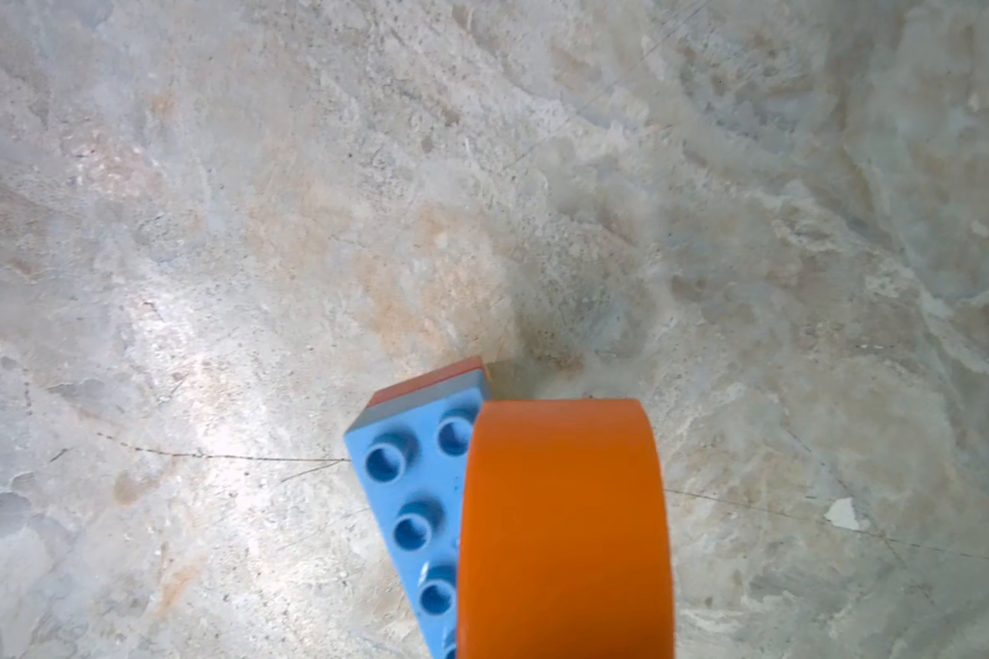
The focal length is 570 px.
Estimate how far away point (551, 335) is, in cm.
24.4
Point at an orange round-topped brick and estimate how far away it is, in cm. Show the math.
Pixel: (567, 646)
Edge pixels: (458, 590), (670, 588)
Apparent span = sqrt((670 - 458)^2 + (590 - 588)^2) = 212 px
Real span ≈ 3.0 cm
Distance = focal length * real span / apparent span = 570 * 3.0 / 212 = 8.1 cm
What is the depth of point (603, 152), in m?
0.235
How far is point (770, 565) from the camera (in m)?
0.283
